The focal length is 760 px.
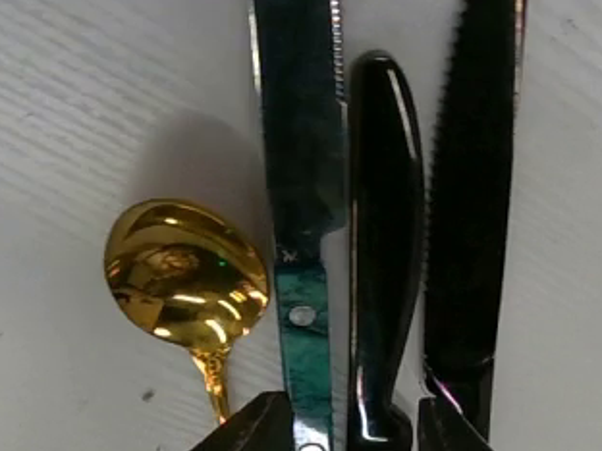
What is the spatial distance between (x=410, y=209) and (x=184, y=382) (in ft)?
0.25

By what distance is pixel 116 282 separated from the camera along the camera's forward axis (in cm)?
16.1

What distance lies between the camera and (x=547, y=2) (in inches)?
6.14

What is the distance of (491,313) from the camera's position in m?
0.19

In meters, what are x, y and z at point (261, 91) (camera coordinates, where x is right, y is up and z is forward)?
(-0.008, 0.027, 0.159)

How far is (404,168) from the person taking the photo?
167 mm

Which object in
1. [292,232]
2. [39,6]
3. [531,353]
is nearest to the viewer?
[39,6]

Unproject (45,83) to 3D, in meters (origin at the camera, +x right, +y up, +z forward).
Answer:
(-0.050, 0.027, 0.160)

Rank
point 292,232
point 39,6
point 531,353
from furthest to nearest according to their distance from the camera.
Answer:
point 531,353 → point 292,232 → point 39,6

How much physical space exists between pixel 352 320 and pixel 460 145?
0.05 m

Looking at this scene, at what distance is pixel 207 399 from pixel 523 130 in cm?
10.6

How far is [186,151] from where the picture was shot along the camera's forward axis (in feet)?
0.55

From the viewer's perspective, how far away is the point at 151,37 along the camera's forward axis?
0.16 metres

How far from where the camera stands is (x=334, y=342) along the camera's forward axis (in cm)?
19.2

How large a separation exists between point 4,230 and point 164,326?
4.1 cm

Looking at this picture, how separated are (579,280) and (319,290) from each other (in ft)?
0.22

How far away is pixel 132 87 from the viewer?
0.16m

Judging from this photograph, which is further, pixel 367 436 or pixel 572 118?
pixel 367 436

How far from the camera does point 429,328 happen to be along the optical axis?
0.19 m

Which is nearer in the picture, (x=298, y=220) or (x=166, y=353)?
(x=298, y=220)

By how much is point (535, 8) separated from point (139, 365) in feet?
0.41

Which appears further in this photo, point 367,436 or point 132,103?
point 367,436

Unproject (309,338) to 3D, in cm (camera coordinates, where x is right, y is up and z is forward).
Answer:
(0.2, -2.8, 18.4)
